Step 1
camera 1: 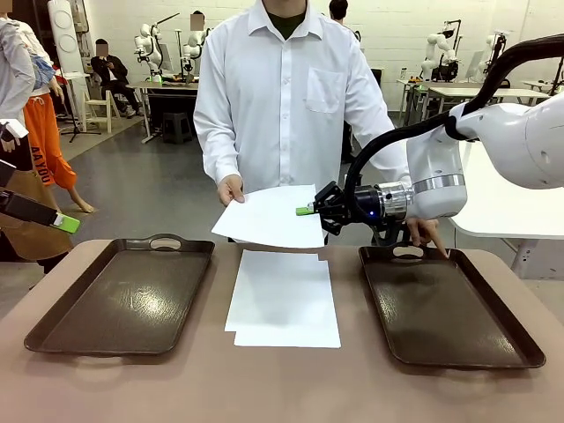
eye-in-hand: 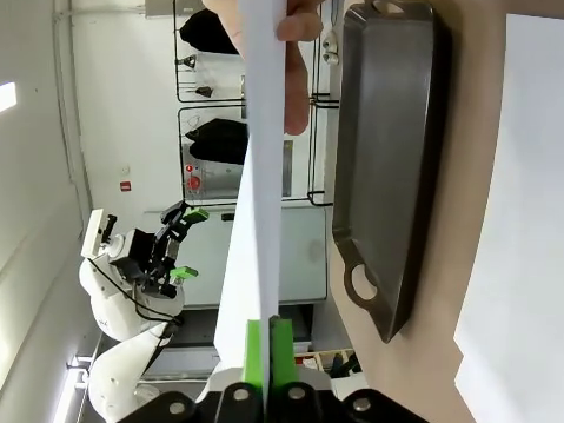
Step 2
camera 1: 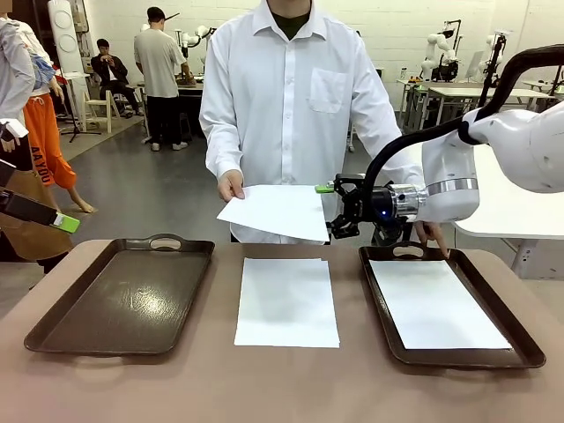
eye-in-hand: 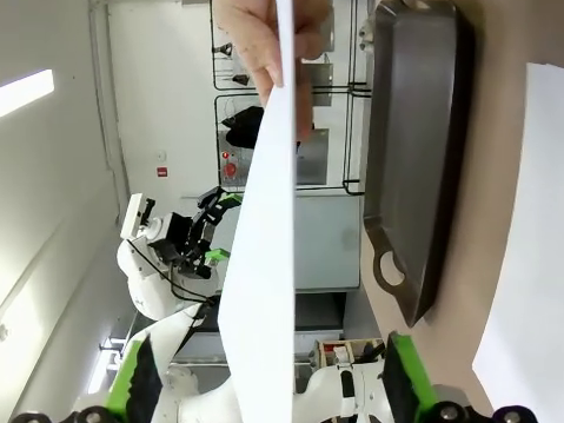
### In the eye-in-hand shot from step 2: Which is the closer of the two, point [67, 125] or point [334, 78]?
Closer: point [67, 125]

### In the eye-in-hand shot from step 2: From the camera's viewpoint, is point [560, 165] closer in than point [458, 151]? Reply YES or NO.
YES

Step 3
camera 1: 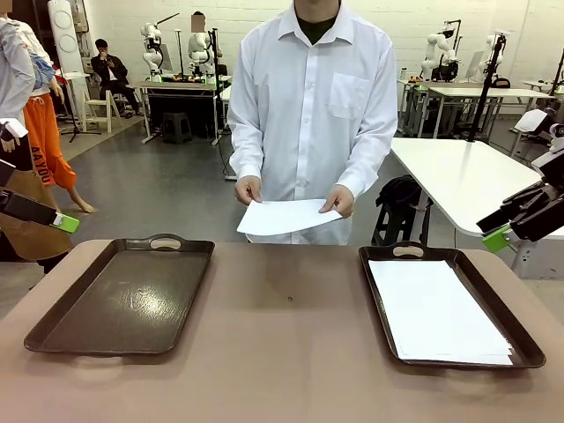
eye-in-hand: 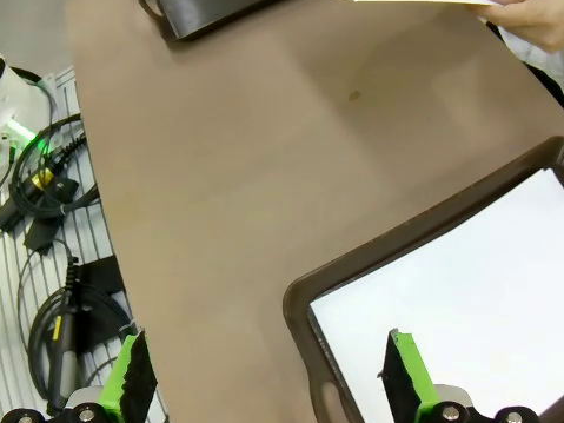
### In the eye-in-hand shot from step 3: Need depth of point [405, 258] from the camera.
About 0.43 m from the camera.

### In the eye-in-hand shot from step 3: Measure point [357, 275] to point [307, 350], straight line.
Just about 0.09 m.

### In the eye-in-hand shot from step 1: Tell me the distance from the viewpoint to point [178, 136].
4.04 m or so.

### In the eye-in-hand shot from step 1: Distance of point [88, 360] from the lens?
It's roughly 3.83 m from the lens.

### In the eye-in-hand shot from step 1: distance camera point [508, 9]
Roughly 0.26 m.

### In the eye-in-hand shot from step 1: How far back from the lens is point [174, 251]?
It's roughly 0.63 m from the lens.

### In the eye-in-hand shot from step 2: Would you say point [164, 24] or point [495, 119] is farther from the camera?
I'd go with point [164, 24].

